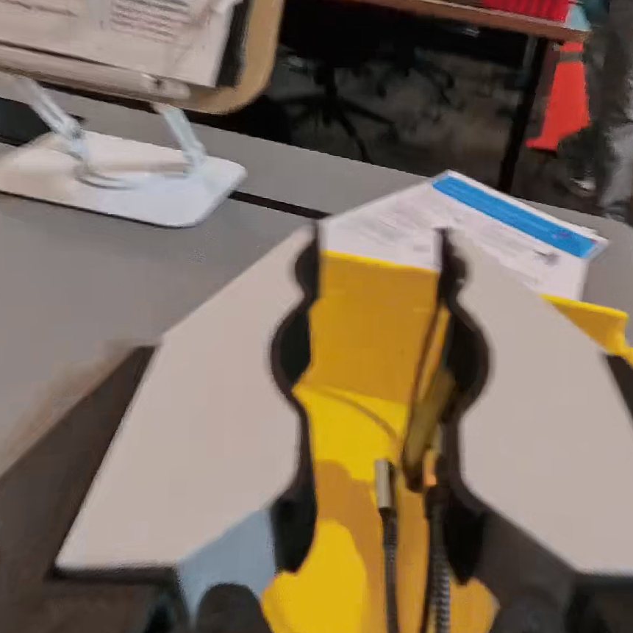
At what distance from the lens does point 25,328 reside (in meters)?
0.446

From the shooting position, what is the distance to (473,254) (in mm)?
116

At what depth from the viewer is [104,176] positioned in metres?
0.620

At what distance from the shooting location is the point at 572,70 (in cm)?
276.0

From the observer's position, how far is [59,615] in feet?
0.211

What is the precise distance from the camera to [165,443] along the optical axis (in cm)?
8.1

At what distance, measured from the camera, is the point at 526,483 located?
71 millimetres
